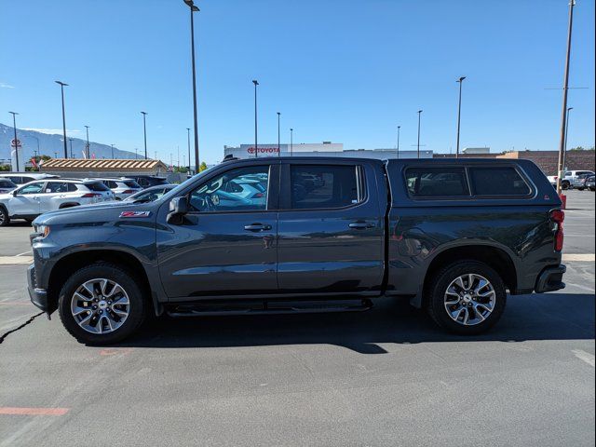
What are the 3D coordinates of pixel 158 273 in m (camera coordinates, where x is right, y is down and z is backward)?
(-1.42, 0.51, -4.27)

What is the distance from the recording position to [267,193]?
14.7 ft

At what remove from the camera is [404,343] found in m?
4.47

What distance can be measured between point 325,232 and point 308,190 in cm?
53

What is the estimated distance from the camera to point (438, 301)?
4566mm

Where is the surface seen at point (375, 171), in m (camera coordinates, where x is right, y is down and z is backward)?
(0.86, -0.57, -4.64)

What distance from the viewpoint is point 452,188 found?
4.71 m

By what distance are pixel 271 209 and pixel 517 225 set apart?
2.66 meters

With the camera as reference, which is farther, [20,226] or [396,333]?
[20,226]

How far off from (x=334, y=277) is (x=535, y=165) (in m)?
2.68

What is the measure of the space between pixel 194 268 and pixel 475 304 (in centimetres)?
306

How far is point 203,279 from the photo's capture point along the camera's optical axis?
4297 millimetres

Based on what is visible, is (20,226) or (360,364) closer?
(360,364)

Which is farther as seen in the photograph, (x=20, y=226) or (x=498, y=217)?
(x=20, y=226)

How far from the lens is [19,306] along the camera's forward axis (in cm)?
579

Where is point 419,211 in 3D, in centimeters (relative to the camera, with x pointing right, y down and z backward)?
(130, -12, -448)

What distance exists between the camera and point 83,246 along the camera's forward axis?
166 inches

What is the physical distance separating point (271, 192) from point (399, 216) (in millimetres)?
1394

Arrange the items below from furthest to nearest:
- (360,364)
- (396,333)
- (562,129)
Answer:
(562,129), (396,333), (360,364)

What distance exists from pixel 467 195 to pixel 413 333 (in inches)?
65.9

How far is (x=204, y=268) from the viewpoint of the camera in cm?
427

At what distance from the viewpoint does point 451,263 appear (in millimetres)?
4633

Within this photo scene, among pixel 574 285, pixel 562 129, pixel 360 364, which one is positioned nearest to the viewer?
pixel 360 364
